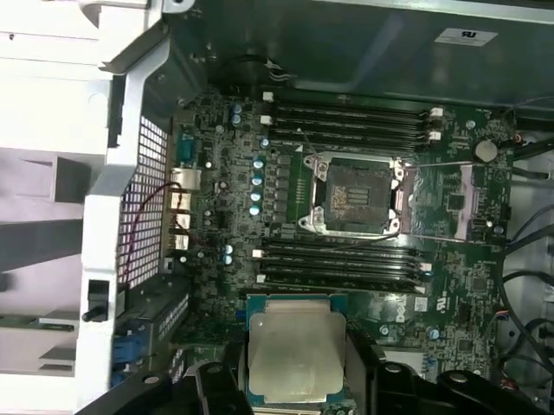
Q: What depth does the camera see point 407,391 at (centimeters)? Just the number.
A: 9.9
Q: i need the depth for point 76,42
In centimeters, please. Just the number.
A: 32.1
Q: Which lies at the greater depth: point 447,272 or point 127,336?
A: point 447,272
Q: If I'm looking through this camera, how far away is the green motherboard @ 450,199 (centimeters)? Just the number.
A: 31.5
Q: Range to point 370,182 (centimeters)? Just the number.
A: 31.0
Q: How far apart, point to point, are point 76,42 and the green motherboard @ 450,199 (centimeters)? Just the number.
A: 38.1
